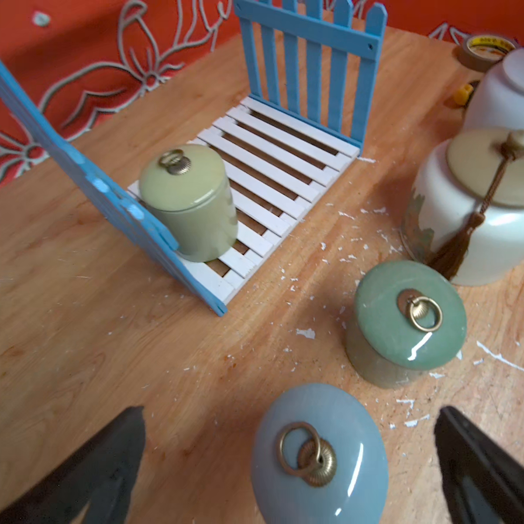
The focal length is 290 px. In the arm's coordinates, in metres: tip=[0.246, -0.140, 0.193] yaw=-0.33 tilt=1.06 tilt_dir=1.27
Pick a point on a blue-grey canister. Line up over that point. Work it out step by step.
Blue-grey canister: at (320, 464)
Spot straight below the gripper: (294, 439)
Error right in the picture ~ 0.014 m
Error up in the picture ~ -0.012 m
Picture right, in the arm's axes = (cos(yaw), sin(yaw)) = (cos(-0.33), sin(-0.33)) = (0.946, -0.324)
Picture up, in the arm's axes = (-sin(yaw), cos(yaw)) = (0.324, 0.946)
Move = error right * picture right + error up * picture up = 0.014 * (0.946, -0.324) + (-0.012) * (0.324, 0.946) = (0.009, -0.016) m
New position = tip + move = (0.246, -0.140) + (0.009, -0.016) = (0.255, -0.156) m
Length of the move = sqrt(0.009**2 + (-0.016)**2) = 0.018 m
Lined up before moving (within 0.02 m)? 0.018 < 0.02, so yes
